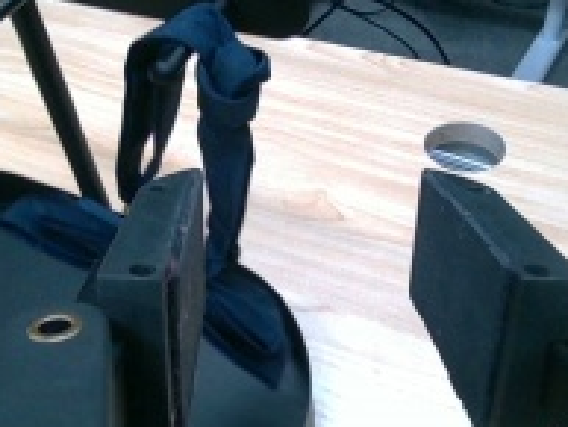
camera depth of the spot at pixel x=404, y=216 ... 14.5 in
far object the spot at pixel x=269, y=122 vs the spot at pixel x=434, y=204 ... The spot at pixel x=269, y=122
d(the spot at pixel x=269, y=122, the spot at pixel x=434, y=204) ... 13.7 in
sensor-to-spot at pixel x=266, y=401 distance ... 11.4 in
